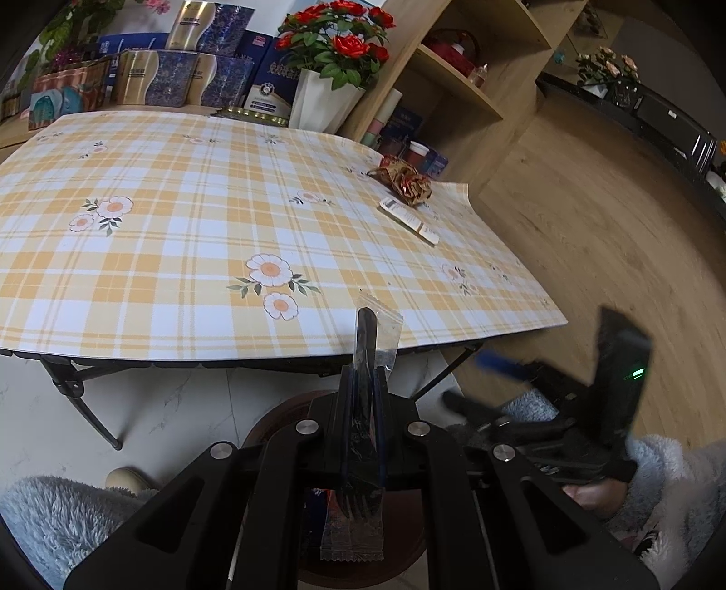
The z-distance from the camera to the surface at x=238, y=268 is 0.206 m.
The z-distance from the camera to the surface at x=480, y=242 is 0.612 m.
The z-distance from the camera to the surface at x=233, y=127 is 0.427 m.
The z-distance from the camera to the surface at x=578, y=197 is 0.617 m.
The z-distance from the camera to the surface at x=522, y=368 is 0.224 m.
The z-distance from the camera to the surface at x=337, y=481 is 0.063 m.
